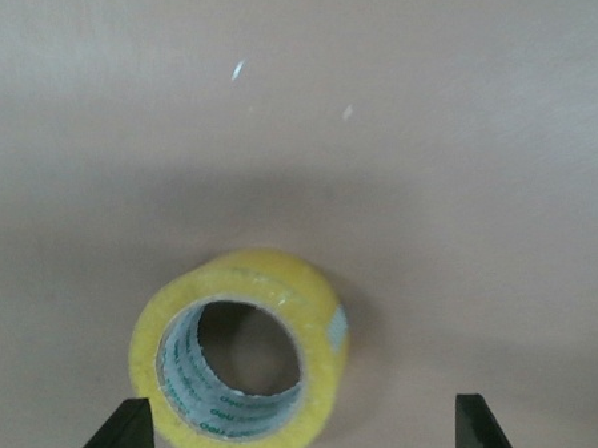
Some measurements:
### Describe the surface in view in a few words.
plain, smooth greyish-beige surface

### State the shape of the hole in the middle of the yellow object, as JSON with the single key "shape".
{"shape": "round"}

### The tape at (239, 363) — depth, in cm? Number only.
30.5

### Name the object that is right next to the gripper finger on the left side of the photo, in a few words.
a roll of tape

